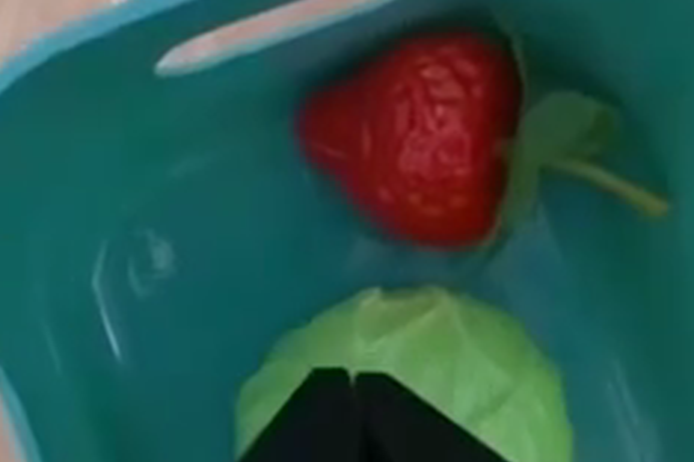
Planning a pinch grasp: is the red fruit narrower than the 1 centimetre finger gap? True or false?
false

